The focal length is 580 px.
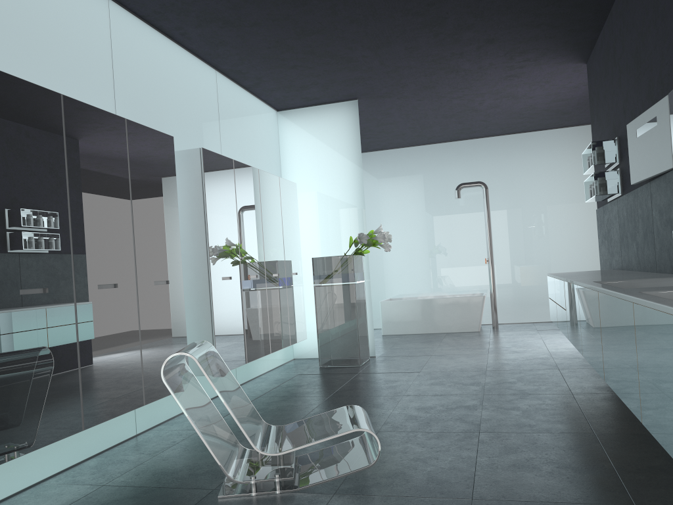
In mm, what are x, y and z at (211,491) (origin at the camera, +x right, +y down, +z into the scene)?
(-762, 1377, 3548)

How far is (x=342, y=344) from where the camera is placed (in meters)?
7.81

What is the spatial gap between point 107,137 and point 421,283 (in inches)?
342

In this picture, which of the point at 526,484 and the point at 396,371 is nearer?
the point at 526,484

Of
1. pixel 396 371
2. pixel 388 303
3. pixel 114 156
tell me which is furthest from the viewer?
pixel 388 303

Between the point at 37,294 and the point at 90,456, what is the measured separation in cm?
157

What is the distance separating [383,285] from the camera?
1234 centimetres

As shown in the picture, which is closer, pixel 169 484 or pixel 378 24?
pixel 169 484

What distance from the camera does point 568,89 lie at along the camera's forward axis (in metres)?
8.79

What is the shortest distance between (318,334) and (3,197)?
198 inches

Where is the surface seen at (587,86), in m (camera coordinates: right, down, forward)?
(3.75, -2.67, 8.72)

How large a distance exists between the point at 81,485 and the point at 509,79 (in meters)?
7.16

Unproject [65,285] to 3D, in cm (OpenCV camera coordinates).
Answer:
(-174, 13, 374)

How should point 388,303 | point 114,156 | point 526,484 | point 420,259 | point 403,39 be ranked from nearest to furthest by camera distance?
1. point 526,484
2. point 114,156
3. point 403,39
4. point 388,303
5. point 420,259

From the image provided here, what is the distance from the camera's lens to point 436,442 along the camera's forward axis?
13.9 ft

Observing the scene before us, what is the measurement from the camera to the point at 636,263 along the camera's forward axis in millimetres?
5626

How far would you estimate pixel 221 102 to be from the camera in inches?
277

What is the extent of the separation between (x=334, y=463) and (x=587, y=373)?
3776 millimetres

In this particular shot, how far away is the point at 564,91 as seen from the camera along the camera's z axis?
8882 mm

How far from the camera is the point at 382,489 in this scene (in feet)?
11.1

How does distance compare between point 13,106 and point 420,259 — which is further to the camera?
point 420,259

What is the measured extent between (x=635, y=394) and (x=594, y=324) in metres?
1.10

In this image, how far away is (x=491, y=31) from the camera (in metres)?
6.39
